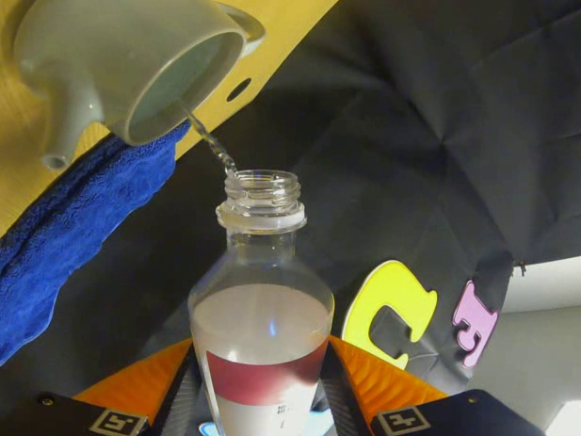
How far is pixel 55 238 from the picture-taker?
156 mm

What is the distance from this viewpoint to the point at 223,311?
9.9 cm

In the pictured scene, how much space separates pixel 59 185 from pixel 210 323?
157 mm

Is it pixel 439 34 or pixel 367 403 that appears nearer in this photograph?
pixel 367 403

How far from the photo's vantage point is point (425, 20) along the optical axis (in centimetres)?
54.8

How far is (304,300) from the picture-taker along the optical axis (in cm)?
10.5

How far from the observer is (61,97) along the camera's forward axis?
5.9 centimetres

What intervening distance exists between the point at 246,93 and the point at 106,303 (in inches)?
19.27

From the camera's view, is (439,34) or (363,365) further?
(439,34)

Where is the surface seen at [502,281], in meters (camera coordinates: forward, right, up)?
(1.036, 0.918, -0.308)

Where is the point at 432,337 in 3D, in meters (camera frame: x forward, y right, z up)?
(0.749, 0.423, -0.393)

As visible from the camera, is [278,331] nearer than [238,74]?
Yes

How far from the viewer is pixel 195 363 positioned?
11.7cm

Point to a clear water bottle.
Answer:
(261, 306)

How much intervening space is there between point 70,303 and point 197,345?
1.260 feet

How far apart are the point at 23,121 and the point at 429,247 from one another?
0.869m

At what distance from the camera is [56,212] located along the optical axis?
15.5 centimetres

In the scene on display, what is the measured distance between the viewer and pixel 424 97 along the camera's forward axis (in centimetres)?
64.3
